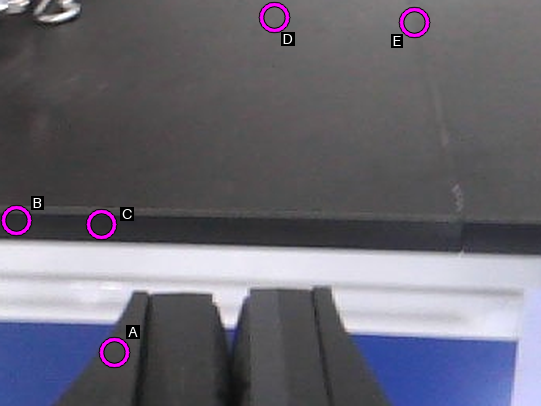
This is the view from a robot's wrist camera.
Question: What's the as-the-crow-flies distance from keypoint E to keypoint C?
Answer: 362 mm

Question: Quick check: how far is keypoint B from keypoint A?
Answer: 390 mm

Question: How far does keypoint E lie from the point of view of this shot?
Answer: 685 mm

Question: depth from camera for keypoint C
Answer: 463 mm

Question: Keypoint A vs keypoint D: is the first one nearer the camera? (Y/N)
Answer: Y

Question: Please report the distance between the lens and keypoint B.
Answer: 469 mm

